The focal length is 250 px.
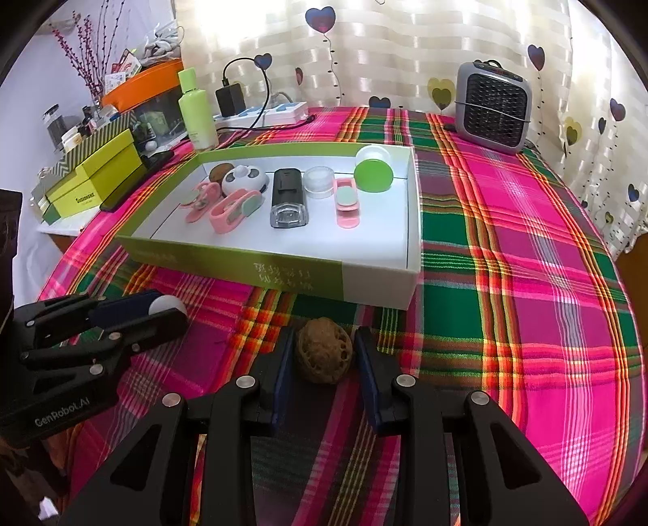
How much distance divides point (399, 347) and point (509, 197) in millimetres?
209

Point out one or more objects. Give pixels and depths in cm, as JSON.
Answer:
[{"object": "wrinkled brown walnut", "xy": [323, 355], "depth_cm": 10.0}, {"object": "panda-patterned case", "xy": [245, 180], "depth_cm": 21.6}, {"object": "green-lidded jar", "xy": [374, 172], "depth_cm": 19.0}, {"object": "shallow green-walled box", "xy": [284, 275], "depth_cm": 13.7}, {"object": "grey fan heater", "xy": [492, 107], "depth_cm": 22.8}, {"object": "black lamp", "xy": [288, 198], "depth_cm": 17.9}]

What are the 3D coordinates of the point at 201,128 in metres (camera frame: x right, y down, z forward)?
(-0.192, -0.229, 0.316)

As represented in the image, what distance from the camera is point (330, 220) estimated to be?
0.19 meters

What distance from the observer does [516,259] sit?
148 mm

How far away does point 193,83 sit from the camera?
0.26m

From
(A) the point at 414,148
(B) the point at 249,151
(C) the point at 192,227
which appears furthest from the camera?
(A) the point at 414,148

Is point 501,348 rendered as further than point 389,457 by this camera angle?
Yes

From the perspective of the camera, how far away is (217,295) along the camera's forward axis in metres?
0.16

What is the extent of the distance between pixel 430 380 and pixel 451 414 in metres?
0.05

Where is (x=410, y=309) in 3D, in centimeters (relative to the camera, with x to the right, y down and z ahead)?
(5.0, 2.2, 13.5)

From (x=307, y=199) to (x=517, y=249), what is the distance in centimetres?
18.3

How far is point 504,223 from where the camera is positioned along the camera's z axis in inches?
6.83

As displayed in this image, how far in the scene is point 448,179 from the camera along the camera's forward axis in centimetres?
21.9

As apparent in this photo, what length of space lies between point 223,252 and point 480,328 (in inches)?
6.08

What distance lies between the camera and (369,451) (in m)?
0.09

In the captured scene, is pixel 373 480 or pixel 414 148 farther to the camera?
pixel 414 148

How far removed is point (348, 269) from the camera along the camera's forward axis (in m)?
0.12
